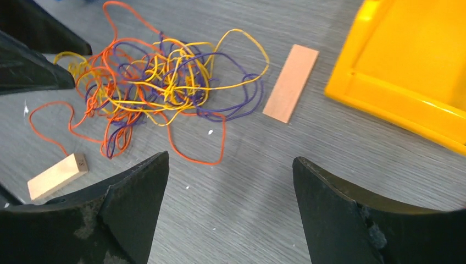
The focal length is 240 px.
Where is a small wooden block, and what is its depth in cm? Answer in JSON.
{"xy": [68, 170], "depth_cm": 27.4}
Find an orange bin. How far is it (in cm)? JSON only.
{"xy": [398, 77], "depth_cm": 21.1}
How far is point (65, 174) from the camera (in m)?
0.274
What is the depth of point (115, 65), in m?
0.299
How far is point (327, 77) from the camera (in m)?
0.229
